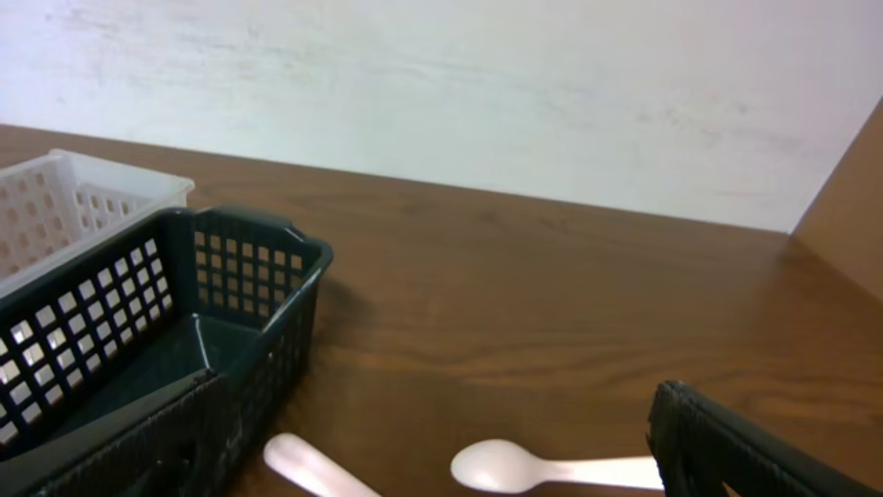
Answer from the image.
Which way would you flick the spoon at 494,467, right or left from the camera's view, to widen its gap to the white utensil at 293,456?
Right
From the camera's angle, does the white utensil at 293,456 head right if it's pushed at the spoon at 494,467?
Yes
